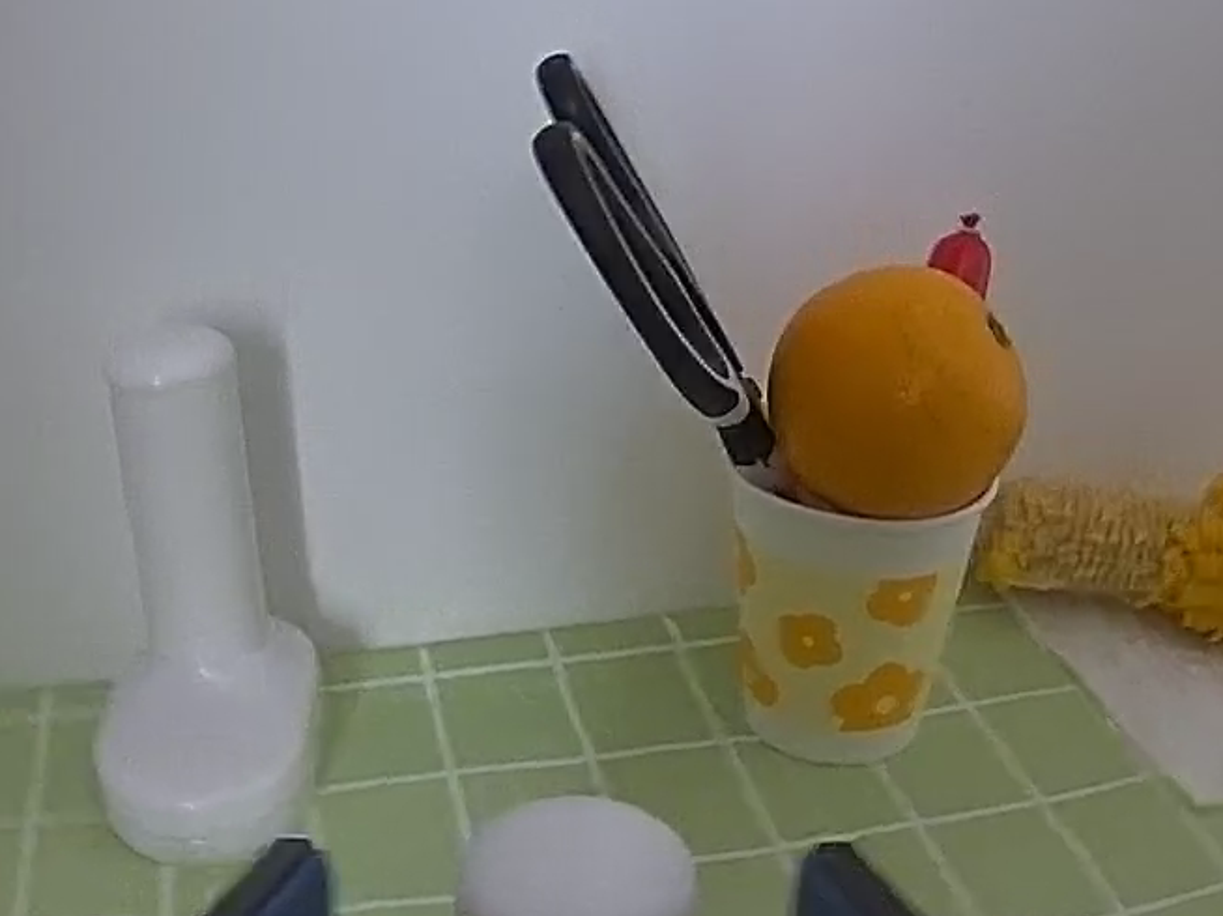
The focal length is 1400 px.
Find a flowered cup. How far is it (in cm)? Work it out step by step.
Position in the image: (851, 612)
Edge pixels: (738, 615), (948, 629)
Apparent span = √((948 − 738)² + (629 − 615)²) = 210 px
Actual span ≈ 5.6 cm
Depth = focal length × actual span / apparent span = 1400 × 5.6 / 210 = 37.3 cm
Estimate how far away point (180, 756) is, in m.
0.340
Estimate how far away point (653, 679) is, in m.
0.409
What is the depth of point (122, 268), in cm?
35.2
